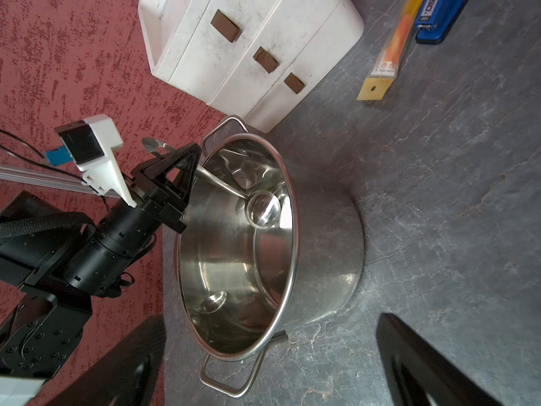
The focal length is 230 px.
depth of the spoon at column 261, row 208
Answer in a sentence. The spoon at column 261, row 208 appears at a camera distance of 44.8 centimetres.
In this picture, how far from the camera is the bench at column 473, row 210? Answer in a sentence. The distance from the camera to the bench at column 473, row 210 is 25.5 centimetres.
Say whether the pot at column 326, row 245 sits closer to the lens than the spot at column 41, row 96 does. Yes.
Could you figure out which of the spot at column 363, row 226 and the spot at column 161, row 216 is farther away? Answer in a sentence. Between the spot at column 363, row 226 and the spot at column 161, row 216, the more distant from the lens is the spot at column 363, row 226.
i need the depth for the spot at column 492, row 254
Answer in a sentence. By my estimate, the spot at column 492, row 254 is 24.0 centimetres from the camera.
